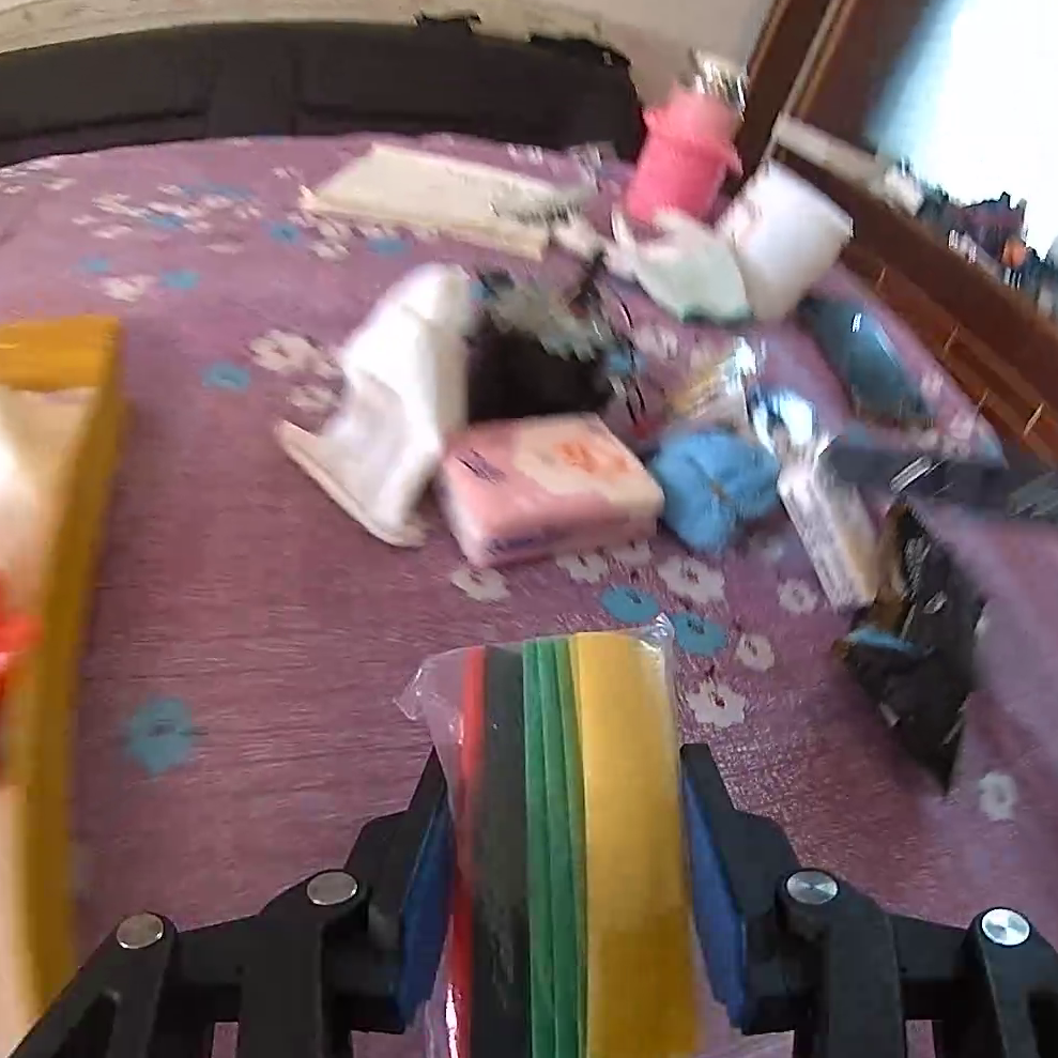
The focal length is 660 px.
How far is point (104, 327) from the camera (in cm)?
19.8
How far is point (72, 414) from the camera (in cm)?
18.8
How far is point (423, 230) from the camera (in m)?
0.413
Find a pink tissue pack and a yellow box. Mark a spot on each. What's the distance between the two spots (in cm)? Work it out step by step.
Pink tissue pack: pixel (548, 486), depth ≈ 22.7 cm
Yellow box: pixel (42, 355), depth ≈ 19.2 cm
Difference in the image plane ≈ 21.7 cm
Depth difference = 22.7 - 19.2 = 3.5 cm
Total distance = sqrt(difference in the image plane^2 + depth difference^2) = sqrt(21.7^2 + 3.5^2) = 22.0 cm
